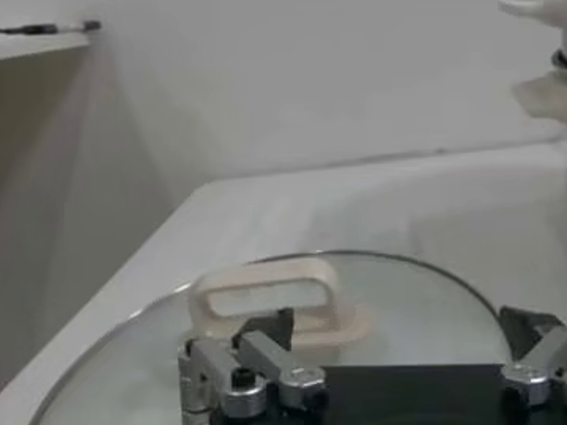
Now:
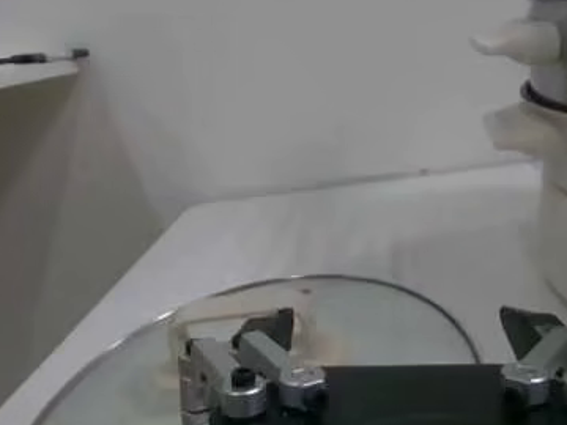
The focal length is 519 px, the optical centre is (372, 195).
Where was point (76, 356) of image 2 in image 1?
[91, 328]
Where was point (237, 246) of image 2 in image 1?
[251, 222]
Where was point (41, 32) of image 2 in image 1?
[52, 3]
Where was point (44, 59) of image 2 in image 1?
[55, 30]
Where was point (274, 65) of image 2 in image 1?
[289, 39]
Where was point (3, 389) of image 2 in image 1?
[16, 366]
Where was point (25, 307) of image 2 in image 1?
[37, 284]
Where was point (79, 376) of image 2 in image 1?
[95, 348]
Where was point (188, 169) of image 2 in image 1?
[200, 145]
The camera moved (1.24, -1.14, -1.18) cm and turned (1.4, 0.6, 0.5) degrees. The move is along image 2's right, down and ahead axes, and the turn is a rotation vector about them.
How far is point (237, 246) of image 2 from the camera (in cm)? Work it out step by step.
Same point in image 1: (251, 222)
Lens distortion: small
Corrected for the turn = (251, 222) rotated by (-1.4, -0.6, -0.5) degrees = (245, 236)
Shift in y = 236 - 246 = -10 px
Pixels from centre = 236 - 195 = 41 px
Depth = (focal length * move down - pixels from centre * move ahead) / shift = (519 * (-1.14) - 41 * (-1.18)) / (-10) = (-591.66 - (-48.38)) / (-10) = -543.28 / (-10) = 54.3 cm
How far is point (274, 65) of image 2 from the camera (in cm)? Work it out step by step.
Same point in image 1: (289, 39)
Lens distortion: small
Corrected for the turn = (289, 39) rotated by (-1.4, -0.6, -0.5) degrees = (283, 53)
Shift in y = 53 - 65 = -12 px
Pixels from centre = 53 - 195 = -142 px
Depth = (focal length * move down - pixels from centre * move ahead) / shift = (519 * (-1.14) - (-142) * (-1.18)) / (-12) = (-591.66 - 167.56) / (-12) = -759.22 / (-12) = 63.3 cm
